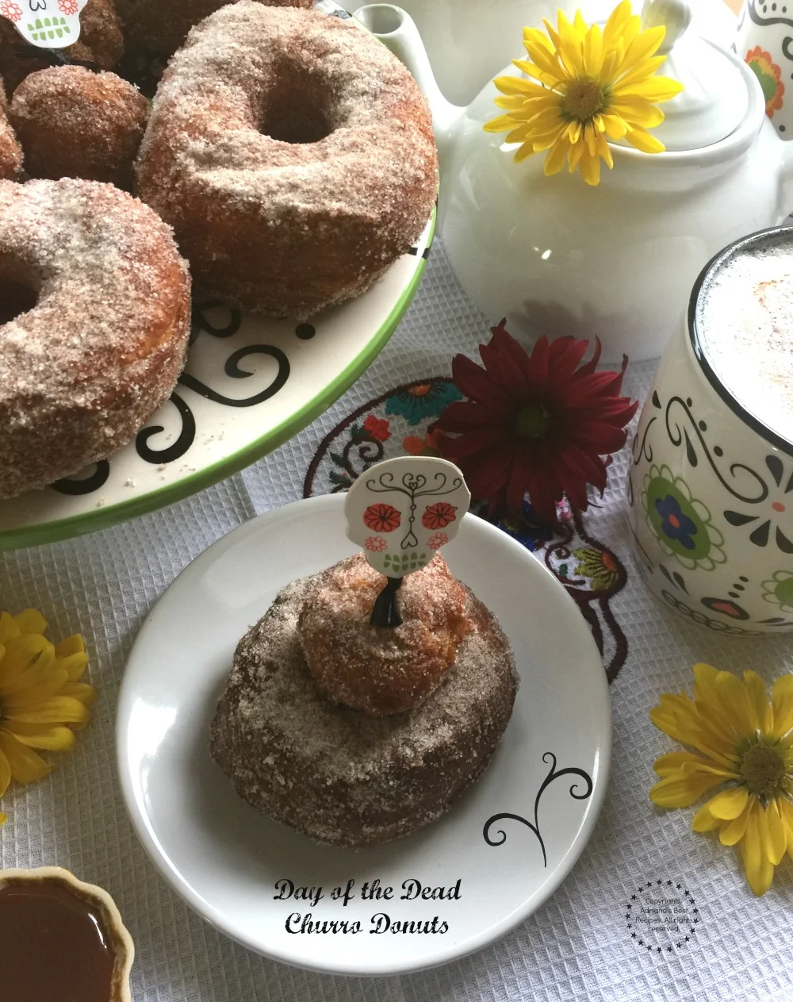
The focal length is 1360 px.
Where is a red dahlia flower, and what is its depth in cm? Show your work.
Pixel: (534, 423)
Endpoints: (439, 449), (628, 397)
Size in pixels = √((628 - 439)² + (449 - 397)²) = 196 px
Actual size ≈ 6.7 cm
Depth = focal length × actual size / size in pixels = 1360 × 6.7 / 196 = 46.5 cm
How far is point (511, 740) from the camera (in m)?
0.425
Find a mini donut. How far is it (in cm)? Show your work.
Pixel: (357, 746)
Endpoints: (209, 740), (507, 723)
Size in pixels = √((507 - 209)² + (740 - 723)²) = 298 px
Actual size ≈ 8.8 cm
Depth = focal length × actual size / size in pixels = 1360 × 8.8 / 298 = 40.2 cm
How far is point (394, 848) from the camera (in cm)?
40.9
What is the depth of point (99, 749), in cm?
43.6
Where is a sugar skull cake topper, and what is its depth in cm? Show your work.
Pixel: (404, 518)
Endpoints: (373, 624), (427, 456)
Size in pixels = √((427 - 373)² + (624 - 456)²) = 176 px
Actual size ≈ 4.8 cm
Depth = focal length × actual size / size in pixels = 1360 × 4.8 / 176 = 37.1 cm
